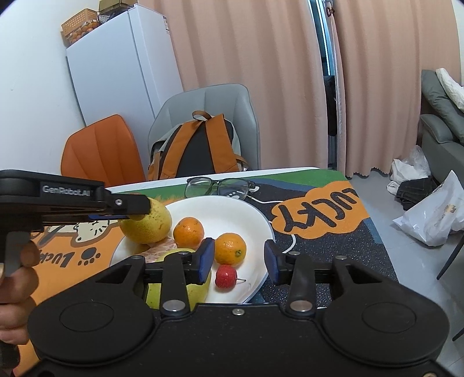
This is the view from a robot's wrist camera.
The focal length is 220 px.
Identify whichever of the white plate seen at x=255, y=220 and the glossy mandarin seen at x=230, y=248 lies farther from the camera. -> the white plate
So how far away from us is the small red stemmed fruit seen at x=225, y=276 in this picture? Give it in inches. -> 8.3 inches
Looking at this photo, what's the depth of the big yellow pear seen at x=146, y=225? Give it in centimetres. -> 24.0 centimetres
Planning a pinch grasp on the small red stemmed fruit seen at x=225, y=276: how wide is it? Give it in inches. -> 0.9 inches
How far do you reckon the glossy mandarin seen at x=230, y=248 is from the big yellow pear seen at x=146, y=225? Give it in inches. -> 4.1 inches
